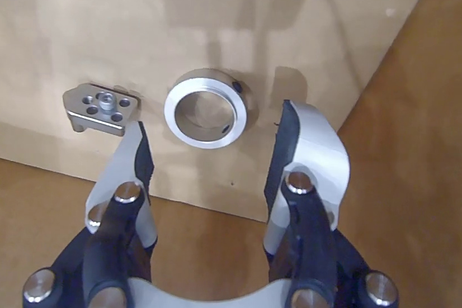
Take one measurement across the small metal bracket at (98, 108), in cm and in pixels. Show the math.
True size: about 4.2 cm
Endpoints: (64, 105), (136, 112)
Size in the image = sqrt((136 - 64)^2 + (112 - 105)^2) = 72 px
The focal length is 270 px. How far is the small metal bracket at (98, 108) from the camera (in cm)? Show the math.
Depth = focal length * true size / size in the image = 270 * 4.2 / 72 = 15.8 cm
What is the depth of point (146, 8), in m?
0.143
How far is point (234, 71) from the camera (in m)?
0.159
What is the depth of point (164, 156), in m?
0.200
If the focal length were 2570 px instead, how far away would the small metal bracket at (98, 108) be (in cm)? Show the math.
Depth = focal length * true size / size in the image = 2570 * 4.2 / 72 = 149.9 cm
